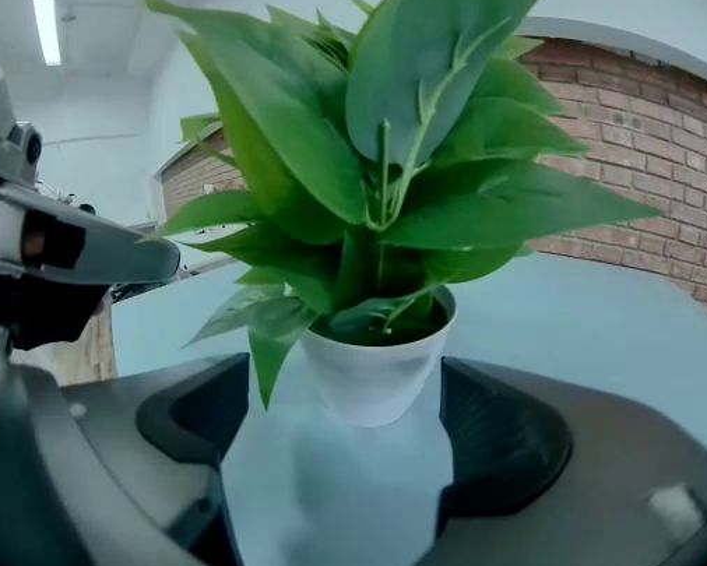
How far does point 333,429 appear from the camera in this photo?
140 millimetres

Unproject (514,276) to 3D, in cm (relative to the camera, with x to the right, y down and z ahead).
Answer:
(32.4, -0.7, 37.2)

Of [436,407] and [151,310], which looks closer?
[436,407]

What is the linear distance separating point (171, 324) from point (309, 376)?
0.732 feet

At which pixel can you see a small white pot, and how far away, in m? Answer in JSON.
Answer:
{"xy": [370, 372], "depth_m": 0.105}

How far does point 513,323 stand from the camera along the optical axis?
240 millimetres

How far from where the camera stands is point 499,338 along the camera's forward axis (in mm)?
219

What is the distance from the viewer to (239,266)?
45.5cm

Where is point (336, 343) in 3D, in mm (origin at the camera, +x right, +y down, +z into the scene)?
(-8, 28, 96)

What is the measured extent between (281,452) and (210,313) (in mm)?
232

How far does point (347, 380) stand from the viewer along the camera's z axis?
0.113 m

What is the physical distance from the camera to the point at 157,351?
0.622 ft

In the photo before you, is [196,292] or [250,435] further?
[196,292]

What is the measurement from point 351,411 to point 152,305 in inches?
14.69

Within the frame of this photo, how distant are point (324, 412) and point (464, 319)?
203 mm

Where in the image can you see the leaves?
[408, 85]

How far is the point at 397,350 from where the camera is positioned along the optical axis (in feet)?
0.313

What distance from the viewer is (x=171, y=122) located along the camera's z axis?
1.236 meters

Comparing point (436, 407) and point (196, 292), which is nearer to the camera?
point (436, 407)
